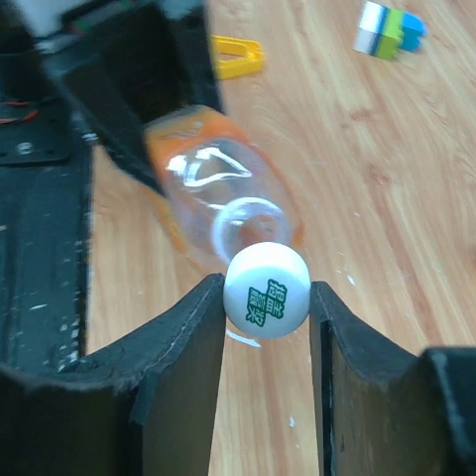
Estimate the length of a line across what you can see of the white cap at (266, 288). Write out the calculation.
True size: about 3.1 cm
Edge pixels: (264, 337), (269, 242)
Apparent size = sqrt((269 - 264)^2 + (337 - 242)^2) = 95 px
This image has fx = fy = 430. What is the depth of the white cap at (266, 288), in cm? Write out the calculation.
Distance from the camera = focal length * true size / apparent size = 430 * 3.1 / 95 = 14.0 cm
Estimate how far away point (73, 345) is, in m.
0.31
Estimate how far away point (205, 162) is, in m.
0.19
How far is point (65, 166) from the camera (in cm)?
38.5
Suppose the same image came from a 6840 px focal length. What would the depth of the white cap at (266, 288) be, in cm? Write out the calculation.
Distance from the camera = focal length * true size / apparent size = 6840 * 3.1 / 95 = 223.2 cm
